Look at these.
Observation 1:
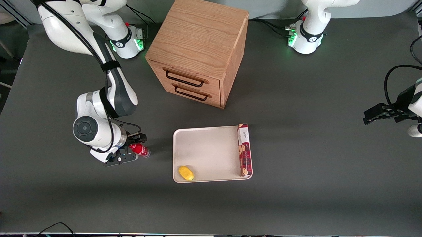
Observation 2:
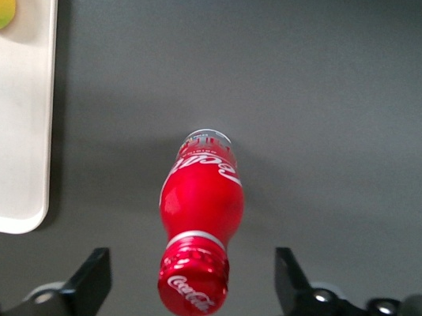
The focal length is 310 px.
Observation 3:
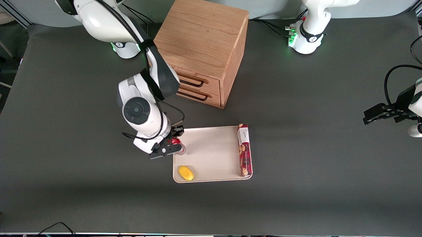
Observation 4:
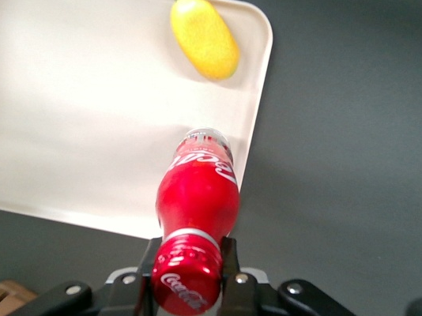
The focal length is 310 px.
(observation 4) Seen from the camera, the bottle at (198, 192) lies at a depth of 6.3 in.
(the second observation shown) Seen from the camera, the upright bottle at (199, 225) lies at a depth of 5.4 in.
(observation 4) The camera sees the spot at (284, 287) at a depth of 4.1 in.
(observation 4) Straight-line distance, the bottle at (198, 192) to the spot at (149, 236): 8.9 in.
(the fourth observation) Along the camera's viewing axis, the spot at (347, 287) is 14.7 in out.
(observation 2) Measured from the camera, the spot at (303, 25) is 10.2 in away.
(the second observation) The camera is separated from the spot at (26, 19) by 10.0 in.
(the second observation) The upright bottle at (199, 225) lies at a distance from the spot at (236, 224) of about 1.5 in.
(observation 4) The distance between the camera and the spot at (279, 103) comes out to 12.8 in.
